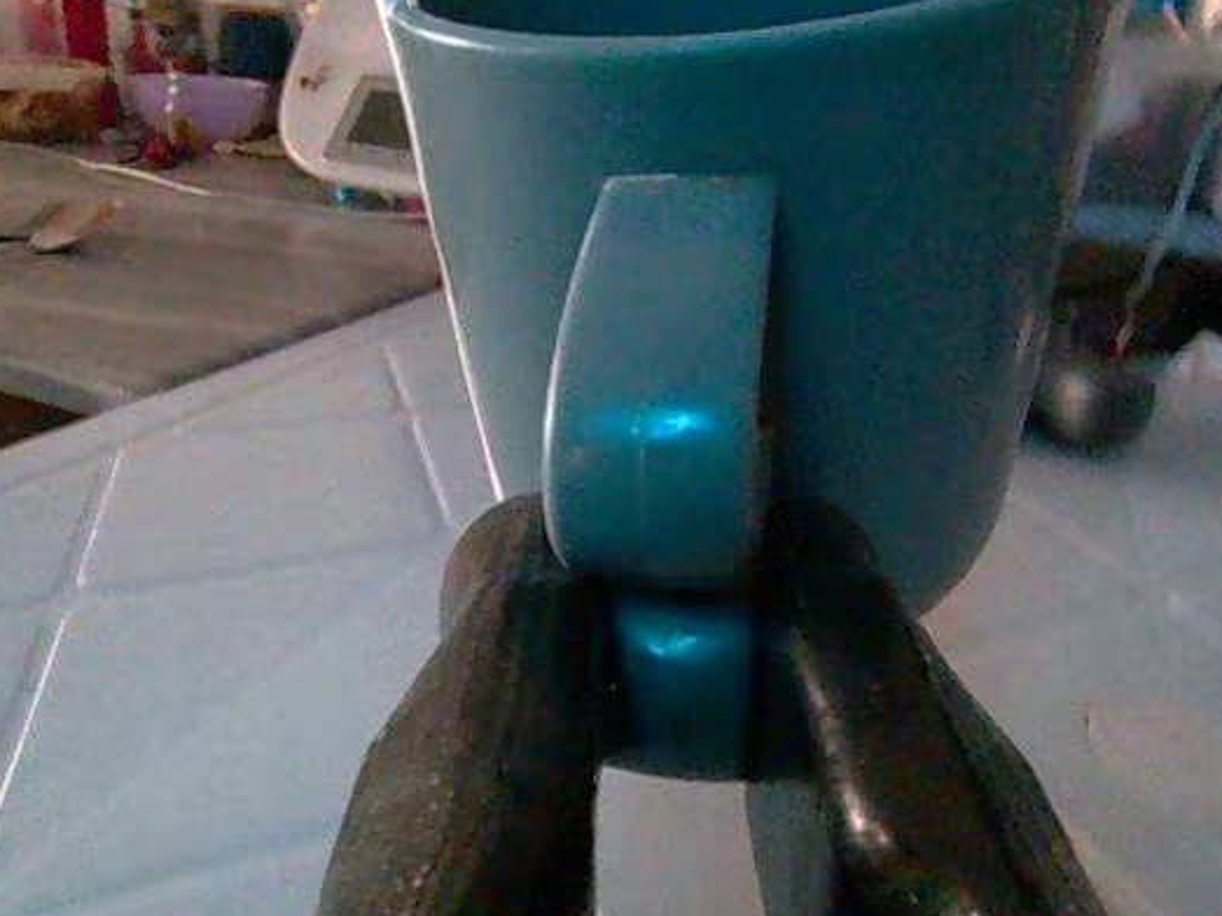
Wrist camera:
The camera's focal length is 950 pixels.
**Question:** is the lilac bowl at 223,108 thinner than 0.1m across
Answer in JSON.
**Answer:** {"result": true}

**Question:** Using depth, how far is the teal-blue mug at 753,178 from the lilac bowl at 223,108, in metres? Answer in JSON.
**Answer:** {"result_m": 0.991}

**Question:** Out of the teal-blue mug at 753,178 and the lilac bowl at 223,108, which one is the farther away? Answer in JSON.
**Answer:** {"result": "lilac bowl"}

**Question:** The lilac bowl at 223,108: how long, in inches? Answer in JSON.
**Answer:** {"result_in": 5.3}

